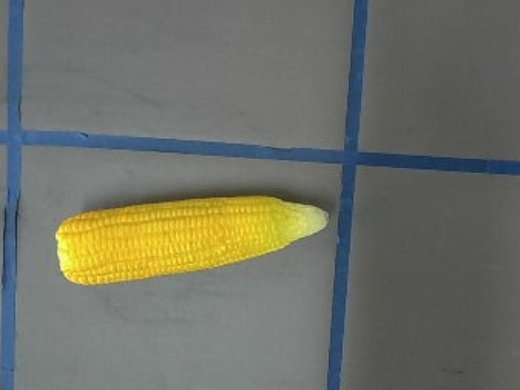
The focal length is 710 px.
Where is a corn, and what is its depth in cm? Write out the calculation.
Position in the image: (147, 239)
Edges: (57, 253), (326, 215)
Size in the image = sqrt((326 - 57)^2 + (253 - 215)^2) = 272 px
Actual size: about 18.1 cm
Distance from the camera = focal length * actual size / size in the image = 710 * 18.1 / 272 = 47.2 cm
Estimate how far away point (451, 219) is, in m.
0.510
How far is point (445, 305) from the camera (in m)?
0.516
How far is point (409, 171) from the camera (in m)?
0.508
